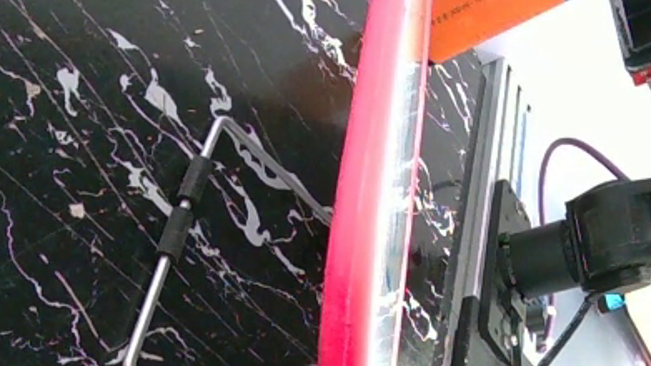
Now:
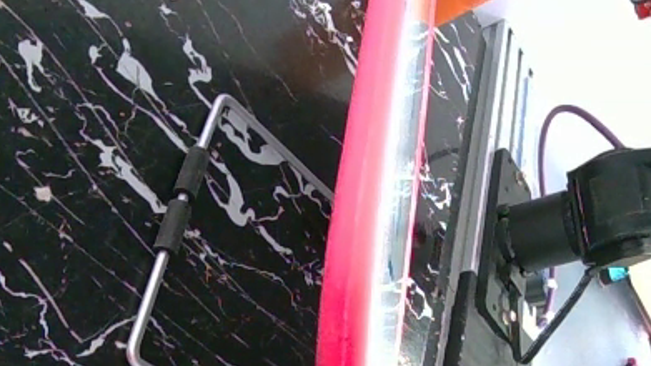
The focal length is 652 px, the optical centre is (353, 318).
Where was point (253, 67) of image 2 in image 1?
[270, 97]
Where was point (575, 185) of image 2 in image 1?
[573, 214]
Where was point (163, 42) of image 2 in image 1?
[188, 72]
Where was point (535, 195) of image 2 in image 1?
[534, 224]
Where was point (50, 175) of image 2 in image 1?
[84, 193]
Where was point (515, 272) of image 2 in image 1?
[516, 297]
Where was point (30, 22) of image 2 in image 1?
[69, 52]
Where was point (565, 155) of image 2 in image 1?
[563, 186]
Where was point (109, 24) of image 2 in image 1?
[138, 55]
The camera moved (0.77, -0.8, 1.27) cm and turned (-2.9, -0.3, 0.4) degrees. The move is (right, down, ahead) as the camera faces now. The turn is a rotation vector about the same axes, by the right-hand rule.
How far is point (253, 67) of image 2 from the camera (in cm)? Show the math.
Match in image 1: (270, 97)
Lens distortion: small
Corrected for the turn = (270, 97) rotated by (2.9, 0.3, -0.4) degrees = (270, 60)
Parallax in x = 270 - 253 = 17 px
Pixels from centre = 270 - 353 = -83 px
Depth = (focal length * move right - pixels from centre * move ahead) / parallax = (652 * 0.77 - (-83) * 1.27) / 17 = (502.04 - (-105.41)) / 17 = 607.45 / 17 = 35.7 cm
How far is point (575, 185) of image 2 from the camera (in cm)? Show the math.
Match in image 1: (573, 214)
Lens distortion: small
Corrected for the turn = (573, 214) rotated by (2.9, 0.3, -0.4) degrees = (578, 178)
Parallax in y = 178 - 185 = -7 px, too small to triangulate
Estimated depth ≈ 53.6 cm
